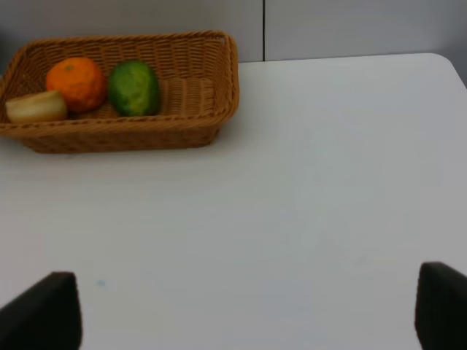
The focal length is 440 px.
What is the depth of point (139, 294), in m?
0.40
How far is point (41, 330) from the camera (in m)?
0.10
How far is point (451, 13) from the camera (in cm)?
59.8
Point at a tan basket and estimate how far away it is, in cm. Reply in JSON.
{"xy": [195, 65], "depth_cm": 61.2}
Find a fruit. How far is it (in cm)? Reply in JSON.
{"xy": [76, 76], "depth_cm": 53.6}
